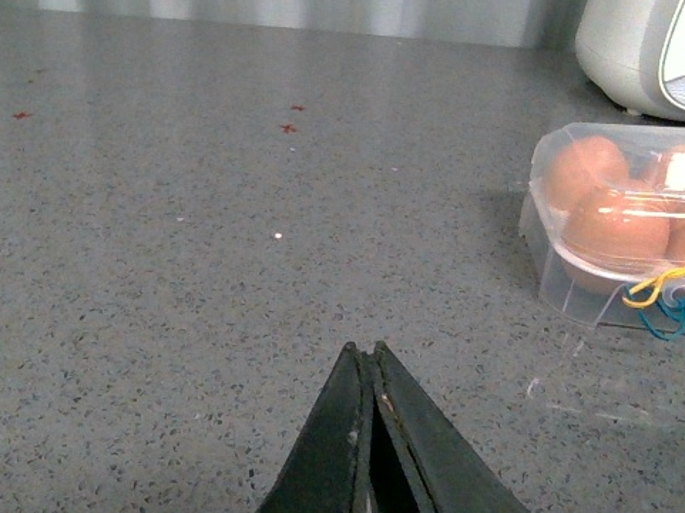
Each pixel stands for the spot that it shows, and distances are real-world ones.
The spot at 353,91 and the spot at 417,401 sit about 48.7 cm from each other.
The spot at 358,170 and the spot at 224,374 sit about 20.7 cm from each other.
The spot at 13,510 and the spot at 311,331 sit about 13.1 cm from each other.
